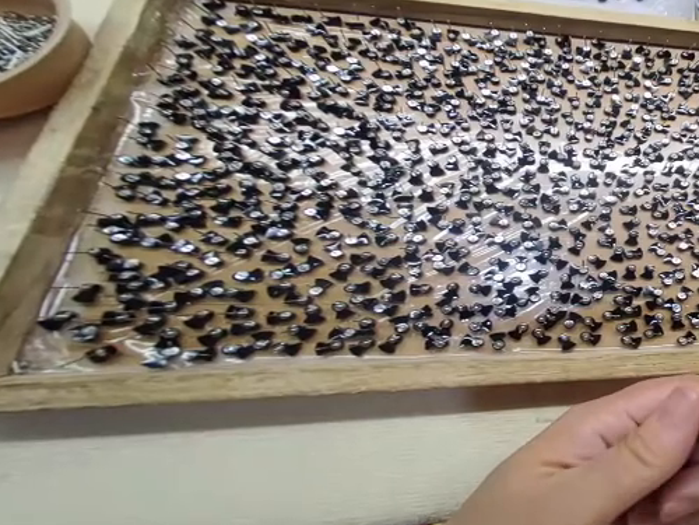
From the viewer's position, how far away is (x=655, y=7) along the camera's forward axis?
0.224 meters

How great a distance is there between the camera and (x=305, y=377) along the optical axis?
23.1 cm

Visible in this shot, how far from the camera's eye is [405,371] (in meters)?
0.217

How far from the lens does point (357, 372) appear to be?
0.224 m

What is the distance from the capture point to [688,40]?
202 mm

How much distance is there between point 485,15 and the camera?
0.245 meters

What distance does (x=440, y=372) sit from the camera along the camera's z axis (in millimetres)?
212

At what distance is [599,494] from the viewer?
0.417 ft

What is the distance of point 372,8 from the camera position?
0.887ft
